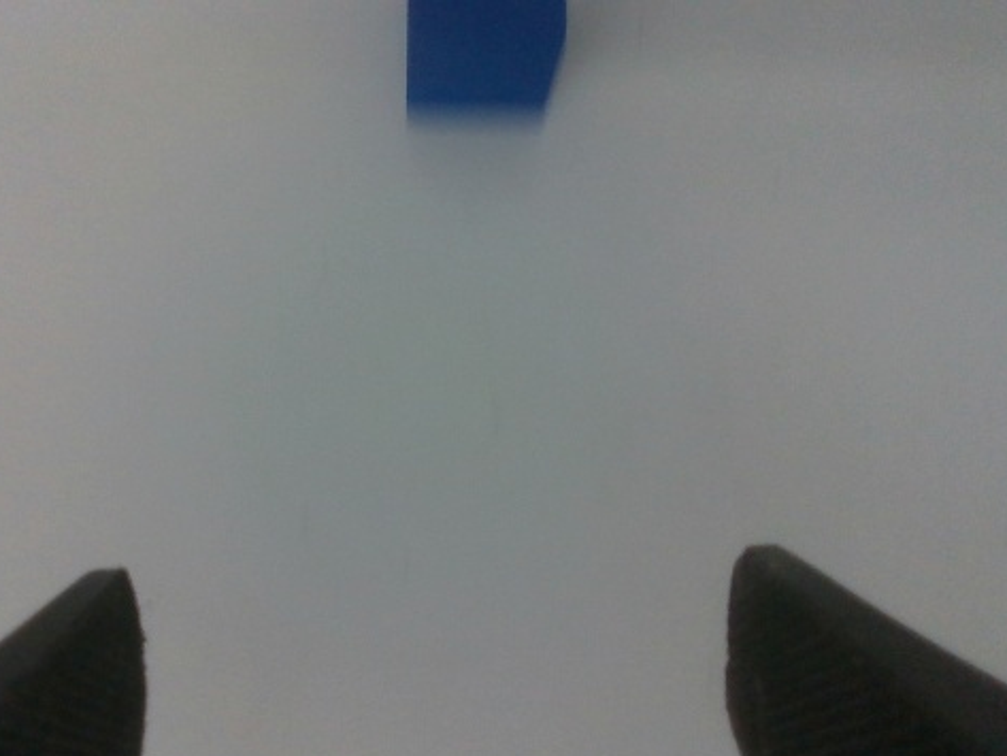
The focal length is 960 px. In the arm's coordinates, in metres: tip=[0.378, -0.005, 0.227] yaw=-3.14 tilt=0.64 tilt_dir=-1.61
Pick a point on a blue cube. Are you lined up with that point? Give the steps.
Blue cube: pixel (482, 54)
Going straight down, the gripper lands at: (423, 632)
Error right in the image ~ 0.025 m
Error up in the image ~ 0.178 m
Image right, in the arm's axes = (cos(yaw), sin(yaw)) = (cos(-3.14), sin(-3.14)) = (-1.000, -0.002)
Image up, in the arm's axes = (-sin(yaw), cos(yaw)) = (0.002, -1.000)
Move = error right * image right + error up * image up = 0.025 * (-1.000, -0.002) + 0.178 * (0.002, -1.000) = (-0.025, -0.178) m
Target = tip + move = (0.378, -0.005) + (-0.025, -0.178) = (0.353, -0.183) m
Length of the move = sqrt((-0.025)**2 + (-0.178)**2) = 0.180 m
Lined up (within 0.02 m)? 0.180 >= 0.02, so no
